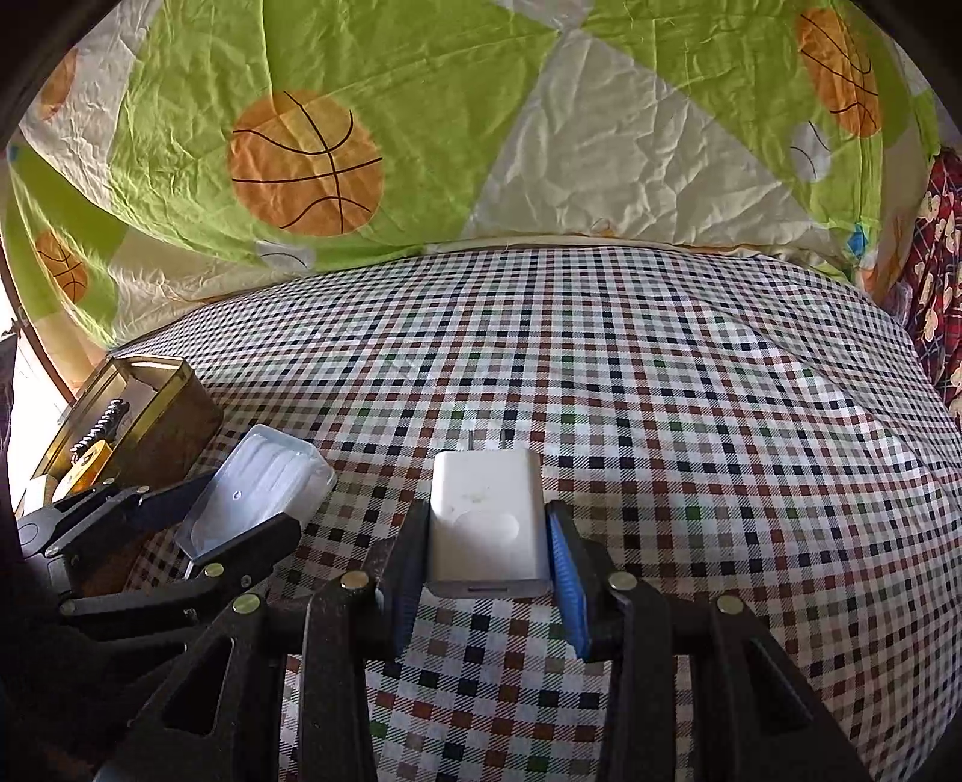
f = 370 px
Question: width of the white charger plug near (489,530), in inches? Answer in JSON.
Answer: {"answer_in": 1.4}

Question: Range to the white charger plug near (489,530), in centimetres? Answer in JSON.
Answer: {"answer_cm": 10.6}

